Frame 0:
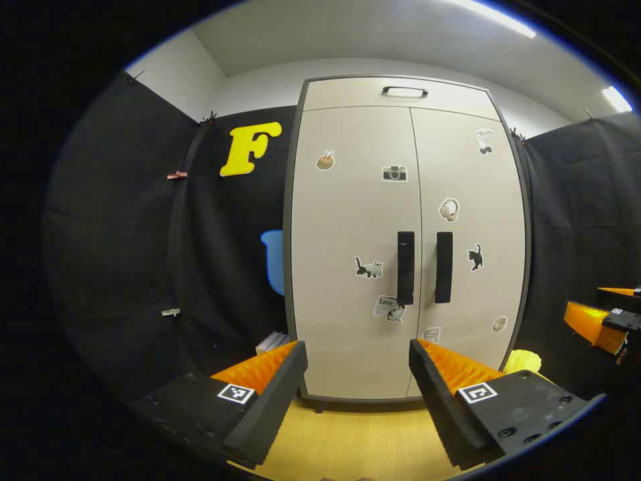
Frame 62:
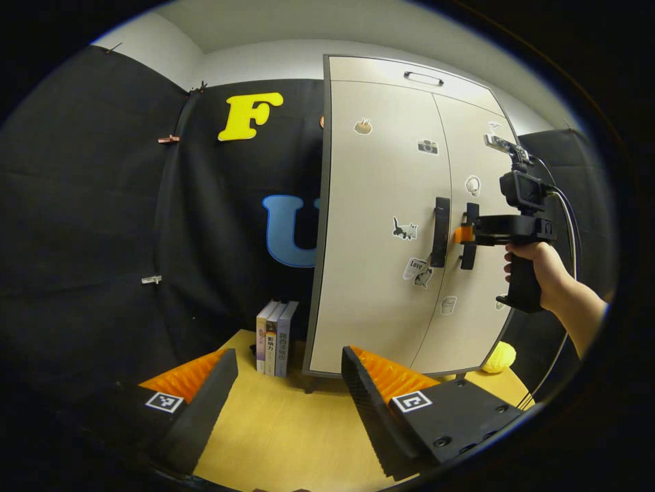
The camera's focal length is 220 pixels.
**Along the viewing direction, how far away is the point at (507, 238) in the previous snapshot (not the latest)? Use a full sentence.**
The camera is separated from the point at (507, 238) in the previous snapshot (not the latest) by 302 millimetres.

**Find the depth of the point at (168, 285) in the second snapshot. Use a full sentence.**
As far as I can tell, the point at (168, 285) in the second snapshot is 779 millimetres from the camera.

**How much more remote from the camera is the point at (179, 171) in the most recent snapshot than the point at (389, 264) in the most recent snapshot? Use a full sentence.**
Compared with the point at (389, 264) in the most recent snapshot, the point at (179, 171) in the most recent snapshot is farther from the lens by 327 millimetres.

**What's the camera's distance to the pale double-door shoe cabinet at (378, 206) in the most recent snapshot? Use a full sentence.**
Relative to the camera, the pale double-door shoe cabinet at (378, 206) in the most recent snapshot sits at a depth of 414 millimetres.

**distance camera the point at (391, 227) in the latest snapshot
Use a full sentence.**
The image puts the point at (391, 227) in the latest snapshot at a depth of 416 millimetres.

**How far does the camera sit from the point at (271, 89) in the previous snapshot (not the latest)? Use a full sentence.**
The point at (271, 89) in the previous snapshot (not the latest) sits 997 millimetres from the camera.

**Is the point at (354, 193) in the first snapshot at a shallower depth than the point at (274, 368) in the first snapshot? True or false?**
False

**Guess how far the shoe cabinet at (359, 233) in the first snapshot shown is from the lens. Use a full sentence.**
From where the picture was taken, the shoe cabinet at (359, 233) in the first snapshot shown is about 394 millimetres away.

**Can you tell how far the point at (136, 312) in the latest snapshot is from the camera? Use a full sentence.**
The distance between the lens and the point at (136, 312) in the latest snapshot is 612 millimetres.

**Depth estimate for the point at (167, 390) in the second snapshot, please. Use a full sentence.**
The point at (167, 390) in the second snapshot has a depth from the camera of 62 millimetres.

